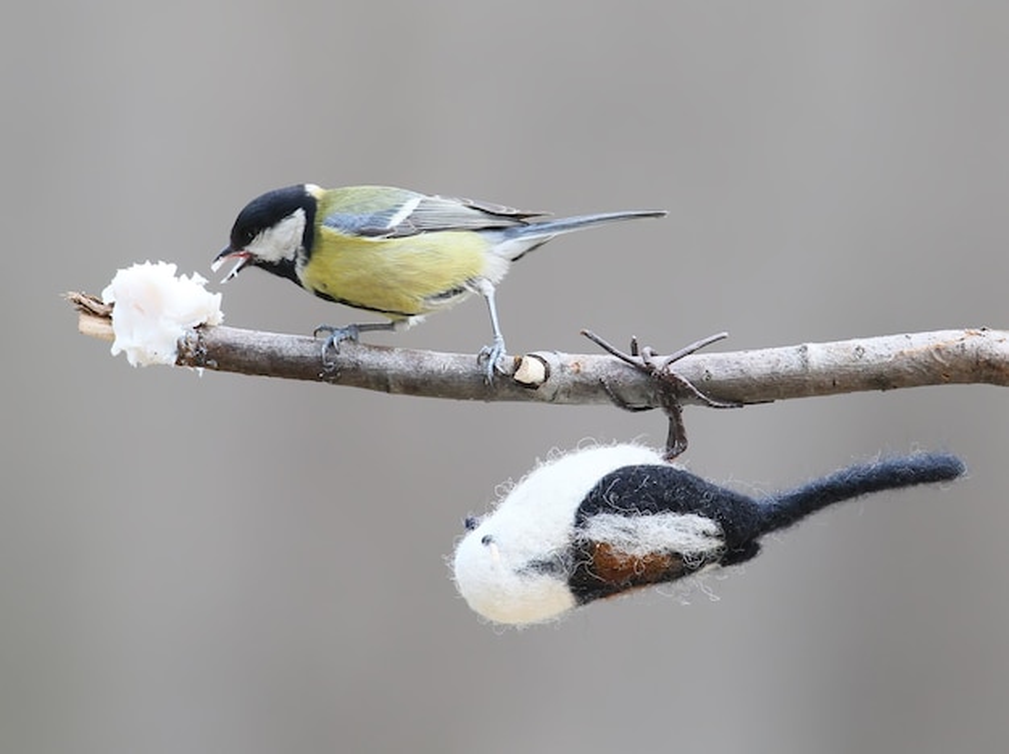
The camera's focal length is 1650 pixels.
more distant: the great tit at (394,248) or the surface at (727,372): great tit at (394,248)
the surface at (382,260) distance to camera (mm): 550
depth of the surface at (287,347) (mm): 493
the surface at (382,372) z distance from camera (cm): 49.2
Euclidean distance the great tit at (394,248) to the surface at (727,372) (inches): 5.8
